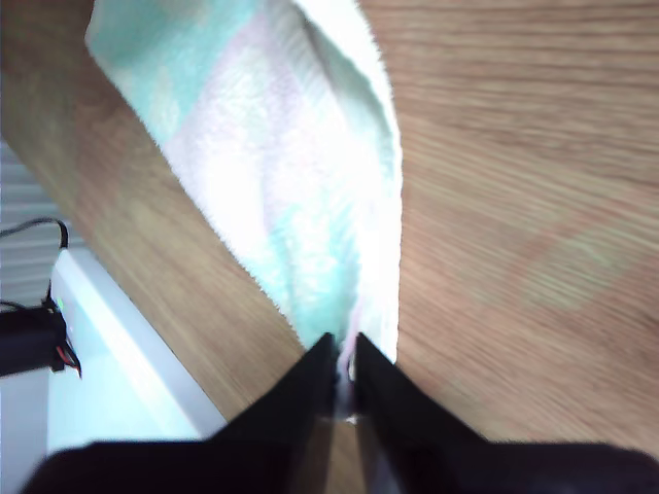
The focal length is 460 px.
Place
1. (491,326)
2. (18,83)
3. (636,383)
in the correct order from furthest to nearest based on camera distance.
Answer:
(18,83)
(491,326)
(636,383)

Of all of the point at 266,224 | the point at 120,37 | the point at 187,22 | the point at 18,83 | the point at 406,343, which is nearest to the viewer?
the point at 406,343

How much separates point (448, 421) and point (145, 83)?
23.2cm

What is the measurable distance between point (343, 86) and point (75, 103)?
0.322 meters

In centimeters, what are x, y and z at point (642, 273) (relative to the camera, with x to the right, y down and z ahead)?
(6.6, 0.5, 10.1)

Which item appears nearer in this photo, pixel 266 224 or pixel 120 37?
pixel 266 224

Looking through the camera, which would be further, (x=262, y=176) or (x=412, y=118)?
(x=262, y=176)

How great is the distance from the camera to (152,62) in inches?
9.29

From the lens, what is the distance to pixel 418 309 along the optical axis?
146mm

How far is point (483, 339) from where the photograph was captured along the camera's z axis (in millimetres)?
131

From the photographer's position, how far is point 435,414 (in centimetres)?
8.6

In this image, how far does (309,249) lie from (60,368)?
41.3 cm

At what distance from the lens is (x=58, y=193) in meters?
0.454

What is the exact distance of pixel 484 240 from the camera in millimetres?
128

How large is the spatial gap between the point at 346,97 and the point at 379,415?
0.103 m

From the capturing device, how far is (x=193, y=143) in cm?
21.8

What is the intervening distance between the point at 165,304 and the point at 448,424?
0.806ft

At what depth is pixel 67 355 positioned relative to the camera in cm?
43.7

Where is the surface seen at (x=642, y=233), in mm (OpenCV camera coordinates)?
(65, -4, 100)

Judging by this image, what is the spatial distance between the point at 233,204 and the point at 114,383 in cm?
24.2

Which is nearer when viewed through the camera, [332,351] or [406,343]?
[332,351]

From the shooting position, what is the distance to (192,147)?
21.9cm

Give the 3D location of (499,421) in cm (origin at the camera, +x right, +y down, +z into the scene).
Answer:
(4.5, 4.8, 13.0)
